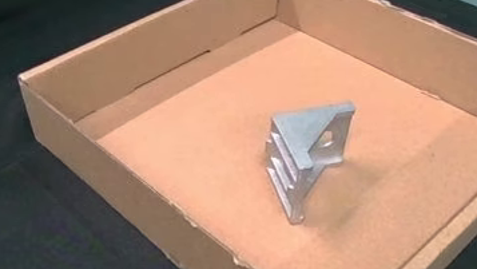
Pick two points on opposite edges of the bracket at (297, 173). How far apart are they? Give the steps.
Physical size: about 5.2 cm
Edges: (287, 217), (314, 109)
Size in pixels = sqrt((314 - 287)^2 + (217 - 109)^2) = 111 px
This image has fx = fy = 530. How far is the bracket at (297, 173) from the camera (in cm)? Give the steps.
Depth = focal length * physical size / size in pixels = 530 * 5.2 / 111 = 24.8 cm
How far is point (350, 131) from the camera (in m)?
0.294
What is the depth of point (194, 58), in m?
0.343
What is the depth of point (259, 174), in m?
0.272
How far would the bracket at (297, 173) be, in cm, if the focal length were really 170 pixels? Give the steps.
Depth = focal length * physical size / size in pixels = 170 * 5.2 / 111 = 8.0 cm
